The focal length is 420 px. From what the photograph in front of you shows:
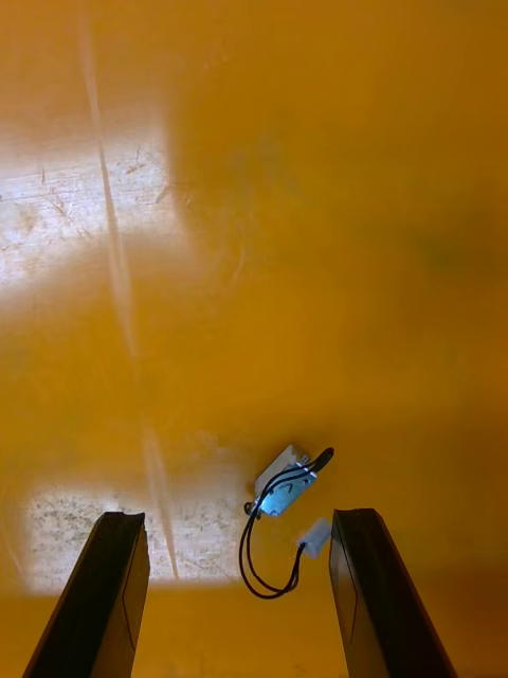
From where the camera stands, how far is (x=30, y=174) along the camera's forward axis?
0.399 ft

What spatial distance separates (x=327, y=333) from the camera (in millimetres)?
131

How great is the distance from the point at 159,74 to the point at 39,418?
0.376ft

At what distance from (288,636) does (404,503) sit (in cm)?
7.3

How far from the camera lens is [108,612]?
0.239 feet

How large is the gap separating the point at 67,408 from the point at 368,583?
0.11m

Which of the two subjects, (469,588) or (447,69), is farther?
(469,588)

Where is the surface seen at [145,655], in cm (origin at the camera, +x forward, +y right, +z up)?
(16.6, -4.0, -13.2)

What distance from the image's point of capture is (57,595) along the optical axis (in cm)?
16.0

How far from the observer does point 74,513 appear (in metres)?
0.15

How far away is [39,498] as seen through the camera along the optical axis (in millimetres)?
149

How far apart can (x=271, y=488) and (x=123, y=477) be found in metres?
0.05

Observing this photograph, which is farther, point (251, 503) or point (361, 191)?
point (251, 503)

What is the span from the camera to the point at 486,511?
14.6 cm

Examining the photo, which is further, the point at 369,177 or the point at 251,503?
the point at 251,503

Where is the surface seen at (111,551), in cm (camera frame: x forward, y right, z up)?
(8.6, -2.8, -4.7)

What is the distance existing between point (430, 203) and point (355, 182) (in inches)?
0.91

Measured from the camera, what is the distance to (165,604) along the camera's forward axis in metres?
0.16

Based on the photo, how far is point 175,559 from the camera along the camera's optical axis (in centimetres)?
15.4

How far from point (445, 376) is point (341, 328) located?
38 millimetres

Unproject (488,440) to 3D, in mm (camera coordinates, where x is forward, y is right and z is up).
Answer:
(139, 82, -38)
